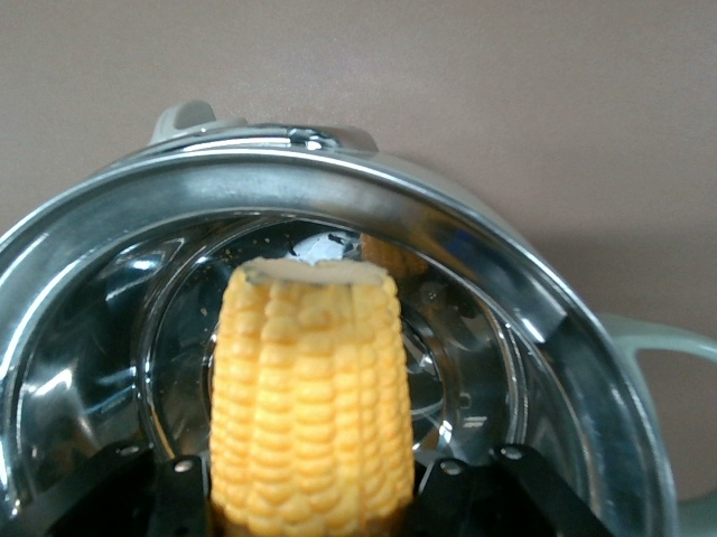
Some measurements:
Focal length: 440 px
From this vantage point, how far off is the yellow corn @ 305,404? Tell me briefly.
Maybe 98 millimetres.
I'd like to know the distance between the spot at 478,159 and the yellow corn @ 305,404. Tell me briefly.
About 178 millimetres apart.
The spot at 114,110 or the spot at 156,223, farther from camera? Tell me briefly.
Probably the spot at 114,110.
What's farther from the viewpoint: the spot at 530,241 or the spot at 525,473? Answer in a sentence.
It's the spot at 530,241.
Where along the depth axis is the spot at 416,162, counting from the camera? Tell me briefly.
Roughly 237 millimetres.
Give the 3D distance separating the spot at 525,473 and the spot at 416,162. Answer in a sentence.
I'd say 170 millimetres.
What's the depth to the spot at 577,388? Tell me briefly.
128 millimetres, roughly.
